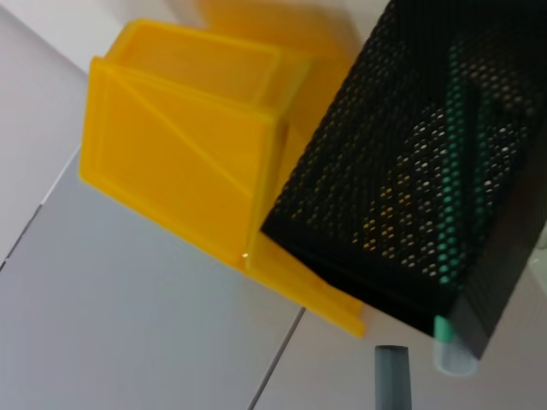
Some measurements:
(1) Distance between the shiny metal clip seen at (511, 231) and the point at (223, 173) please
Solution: No shiny metal clip in view, so I can't say.
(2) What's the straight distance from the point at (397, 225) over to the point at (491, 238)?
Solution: Approximately 1.0 inches.
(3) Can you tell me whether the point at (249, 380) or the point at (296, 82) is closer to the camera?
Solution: The point at (296, 82).
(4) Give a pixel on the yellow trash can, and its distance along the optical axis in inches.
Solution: (179, 162), 14.3 inches
